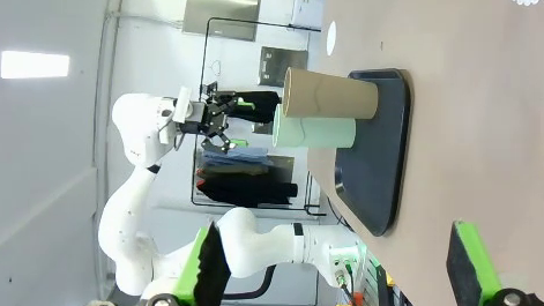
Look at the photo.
> Tell me how wide the tan cup at 314,95 is. Report lengths in m. Just the number.
0.068
> Checking: how far is the tan cup at 314,95 from my camera right now in m? Just the number.
0.689
> Longest visible extent of the tan cup at 314,95 in m? Just the number.
0.160
